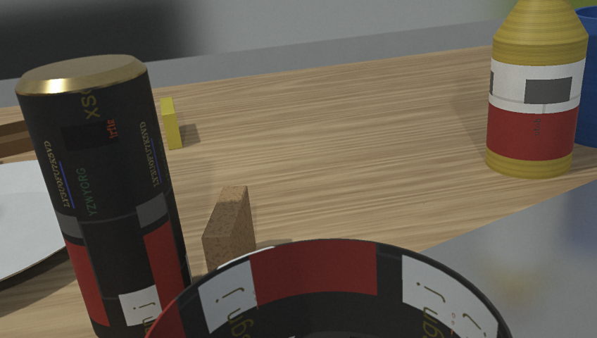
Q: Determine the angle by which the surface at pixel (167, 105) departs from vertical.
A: Around 90 degrees.
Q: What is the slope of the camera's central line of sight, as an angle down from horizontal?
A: Around 24 degrees.
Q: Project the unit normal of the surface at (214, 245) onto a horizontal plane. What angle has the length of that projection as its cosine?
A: Around 0 degrees.
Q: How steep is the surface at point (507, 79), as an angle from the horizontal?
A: Around 90 degrees.
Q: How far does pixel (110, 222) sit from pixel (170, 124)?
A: Around 279 mm.
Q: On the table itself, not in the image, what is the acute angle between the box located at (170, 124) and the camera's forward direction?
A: Around 13 degrees.
